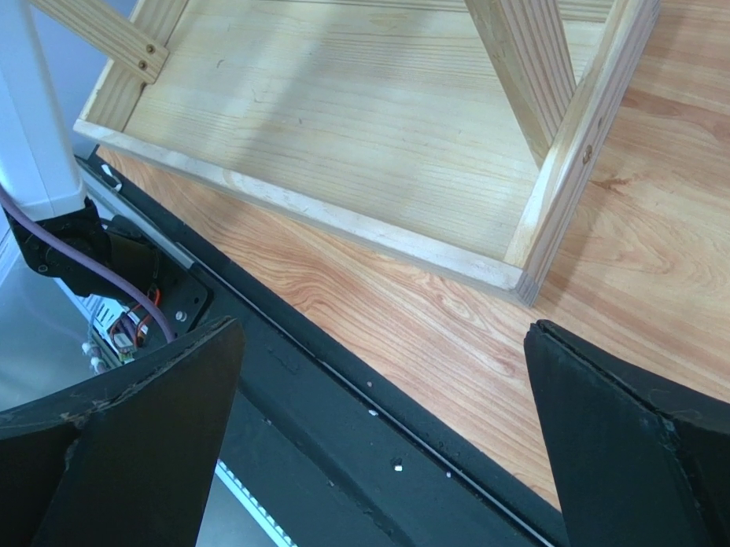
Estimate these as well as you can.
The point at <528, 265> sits thirty-one centimetres from the camera.
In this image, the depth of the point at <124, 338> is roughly fifty-four centimetres.
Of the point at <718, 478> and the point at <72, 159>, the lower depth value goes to the point at <718, 478>.
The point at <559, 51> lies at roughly twenty-eight centimetres from the camera.
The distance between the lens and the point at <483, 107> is forty centimetres.
